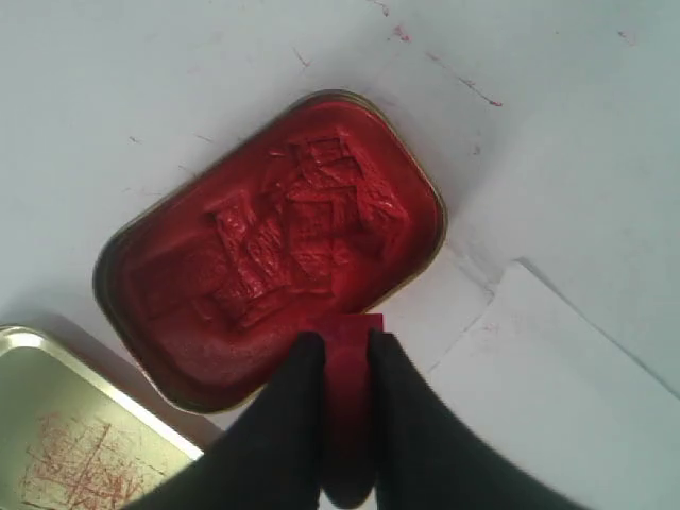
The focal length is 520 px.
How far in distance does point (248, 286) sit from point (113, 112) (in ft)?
0.312

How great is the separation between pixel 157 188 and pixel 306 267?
7.3cm

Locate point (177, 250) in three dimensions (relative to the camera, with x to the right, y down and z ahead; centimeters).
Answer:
(-6.6, 0.8, 21.6)

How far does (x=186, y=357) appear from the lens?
21.3 centimetres

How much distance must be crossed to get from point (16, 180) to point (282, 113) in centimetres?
11.8

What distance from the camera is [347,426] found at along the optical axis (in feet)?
0.313

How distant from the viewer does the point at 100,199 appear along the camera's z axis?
226mm

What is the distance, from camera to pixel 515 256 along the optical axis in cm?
22.7

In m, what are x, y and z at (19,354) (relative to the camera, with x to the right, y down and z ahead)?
(-0.136, 0.053, 0.225)

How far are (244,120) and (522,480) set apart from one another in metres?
0.188

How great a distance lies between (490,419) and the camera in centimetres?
22.5

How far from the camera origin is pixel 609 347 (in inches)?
8.87

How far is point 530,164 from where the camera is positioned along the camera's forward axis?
0.745 feet

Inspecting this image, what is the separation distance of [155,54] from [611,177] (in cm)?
20.3

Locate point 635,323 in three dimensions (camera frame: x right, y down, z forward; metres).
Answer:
(0.127, 0.040, 0.226)

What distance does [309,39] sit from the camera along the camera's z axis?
0.224m

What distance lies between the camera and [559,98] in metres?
0.226

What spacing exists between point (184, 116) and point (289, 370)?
0.524 feet
